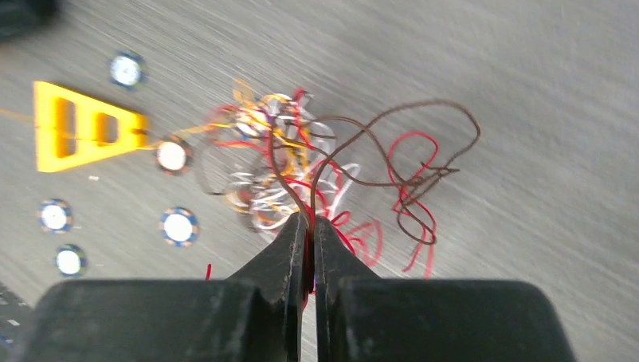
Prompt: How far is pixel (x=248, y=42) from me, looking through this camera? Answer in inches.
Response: 12.6 in

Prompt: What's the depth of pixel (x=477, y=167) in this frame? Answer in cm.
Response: 28.3 cm

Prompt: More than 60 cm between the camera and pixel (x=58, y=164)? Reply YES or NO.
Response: NO

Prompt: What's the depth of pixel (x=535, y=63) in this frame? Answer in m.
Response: 0.268 m

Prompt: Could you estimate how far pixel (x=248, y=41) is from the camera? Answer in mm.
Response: 320 mm

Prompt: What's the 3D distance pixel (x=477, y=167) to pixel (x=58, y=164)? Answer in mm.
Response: 417 mm

